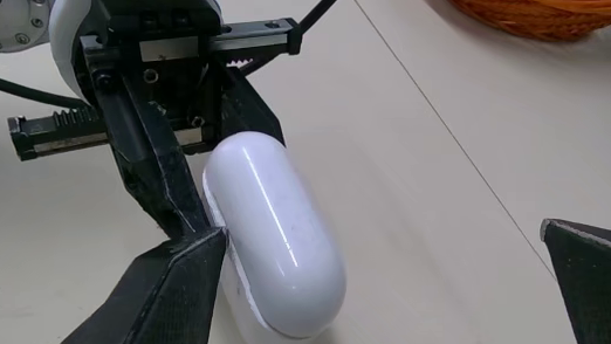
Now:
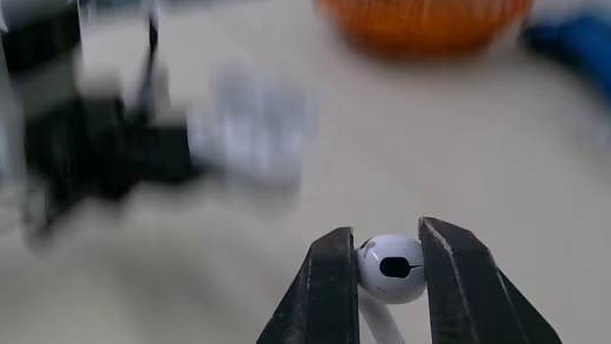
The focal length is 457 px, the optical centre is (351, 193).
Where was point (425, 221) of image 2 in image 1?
on the gripper
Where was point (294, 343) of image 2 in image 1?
on the gripper
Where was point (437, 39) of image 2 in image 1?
[547, 0]
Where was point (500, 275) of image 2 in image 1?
on the gripper
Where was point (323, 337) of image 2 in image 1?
on the gripper
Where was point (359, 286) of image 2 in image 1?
on the gripper
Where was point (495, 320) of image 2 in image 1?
on the gripper
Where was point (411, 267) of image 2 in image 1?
on the gripper
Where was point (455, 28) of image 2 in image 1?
out of view
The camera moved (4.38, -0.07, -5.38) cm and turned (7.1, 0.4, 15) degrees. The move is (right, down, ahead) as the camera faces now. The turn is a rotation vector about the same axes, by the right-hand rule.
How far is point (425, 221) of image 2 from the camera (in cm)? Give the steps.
Same point in image 1: it moves with the camera, so can't triangulate
Depth by eye ≈ 9.5 cm
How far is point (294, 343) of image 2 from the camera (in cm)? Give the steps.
Same point in image 1: it moves with the camera, so can't triangulate
Depth by eye ≈ 6.5 cm
